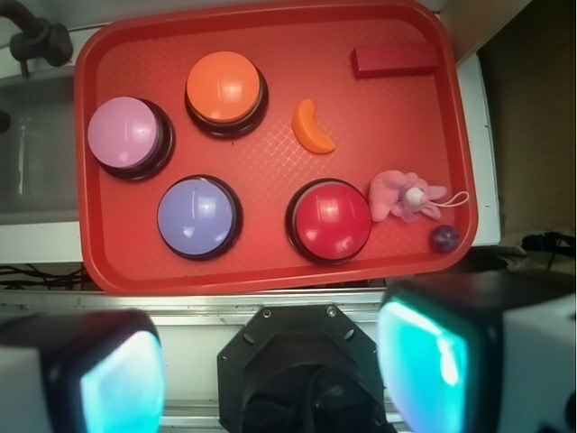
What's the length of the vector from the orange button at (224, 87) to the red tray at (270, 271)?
18.7 centimetres
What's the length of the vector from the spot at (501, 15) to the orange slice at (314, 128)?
19.4 centimetres
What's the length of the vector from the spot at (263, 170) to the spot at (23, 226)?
28.2 centimetres
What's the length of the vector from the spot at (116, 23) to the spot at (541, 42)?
43.8 centimetres
